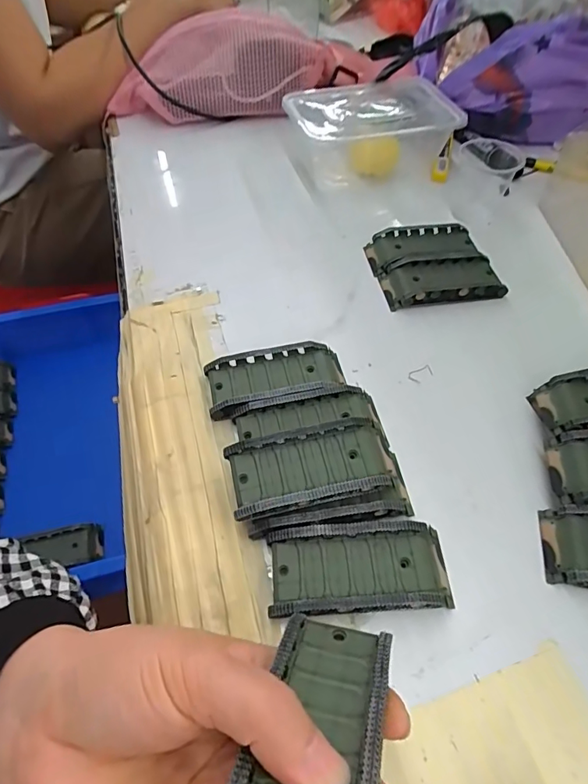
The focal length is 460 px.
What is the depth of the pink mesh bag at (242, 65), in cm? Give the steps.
Edges: (121, 84), (349, 63)
Actual span ~ 28.4 cm
Span in pixels = sqrt((349 - 121)**2 + (84 - 63)**2) = 229 px
Distance from the camera = focal length * actual span / span in pixels = 460 * 28.4 / 229 = 57.0 cm
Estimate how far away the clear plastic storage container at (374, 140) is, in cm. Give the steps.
Edges: (288, 144), (467, 121)
Actual span ~ 19.6 cm
Span in pixels = sqrt((467 - 288)**2 + (144 - 121)**2) = 180 px
Distance from the camera = focal length * actual span / span in pixels = 460 * 19.6 / 180 = 50.1 cm
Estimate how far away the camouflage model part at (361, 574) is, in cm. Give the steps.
Edges: (271, 572), (445, 563)
Actual span ~ 9.5 cm
Span in pixels = sqrt((445 - 271)**2 + (572 - 563)**2) = 174 px
Distance from the camera = focal length * actual span / span in pixels = 460 * 9.5 / 174 = 25.1 cm
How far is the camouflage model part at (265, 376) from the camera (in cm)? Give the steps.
Edges: (210, 392), (337, 355)
Actual span ~ 9.4 cm
Span in pixels = sqrt((337 - 210)**2 + (392 - 355)**2) = 132 px
Distance from the camera = focal length * actual span / span in pixels = 460 * 9.4 / 132 = 32.8 cm
